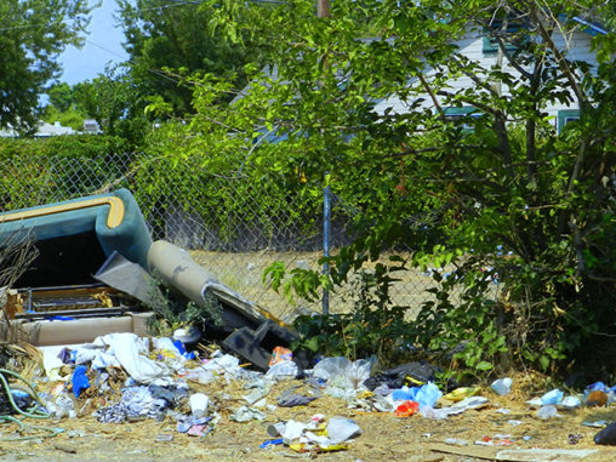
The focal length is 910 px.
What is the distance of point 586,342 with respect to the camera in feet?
19.7

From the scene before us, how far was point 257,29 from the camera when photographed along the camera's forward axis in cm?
595

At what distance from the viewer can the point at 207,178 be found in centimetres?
977

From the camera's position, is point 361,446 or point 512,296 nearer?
point 361,446

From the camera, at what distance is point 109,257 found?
295 inches

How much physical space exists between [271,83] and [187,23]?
3187 centimetres

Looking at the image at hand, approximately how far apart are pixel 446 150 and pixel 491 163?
0.30 m

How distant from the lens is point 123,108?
46.3ft

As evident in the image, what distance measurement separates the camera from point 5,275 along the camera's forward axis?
6.47 metres

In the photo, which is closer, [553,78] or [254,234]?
[553,78]

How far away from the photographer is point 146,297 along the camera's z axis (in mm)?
7255

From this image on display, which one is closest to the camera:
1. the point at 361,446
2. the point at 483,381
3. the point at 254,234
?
the point at 361,446

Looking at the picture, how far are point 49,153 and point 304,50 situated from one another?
29.0 feet

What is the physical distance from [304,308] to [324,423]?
2.29 m

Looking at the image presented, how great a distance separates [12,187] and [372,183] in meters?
6.19

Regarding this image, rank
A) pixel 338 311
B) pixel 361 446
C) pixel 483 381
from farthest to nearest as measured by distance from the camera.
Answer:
pixel 338 311 → pixel 483 381 → pixel 361 446

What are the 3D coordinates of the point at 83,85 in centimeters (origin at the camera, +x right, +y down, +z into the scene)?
(-443, -287, 1775)

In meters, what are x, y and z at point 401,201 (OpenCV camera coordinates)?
(0.63, -0.20, 6.20)

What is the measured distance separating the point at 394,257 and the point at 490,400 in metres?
1.17

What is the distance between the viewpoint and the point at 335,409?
5.72m

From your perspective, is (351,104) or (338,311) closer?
(351,104)

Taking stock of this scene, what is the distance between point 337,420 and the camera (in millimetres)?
5220

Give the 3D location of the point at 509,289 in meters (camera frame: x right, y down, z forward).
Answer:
(1.28, 0.37, 5.92)
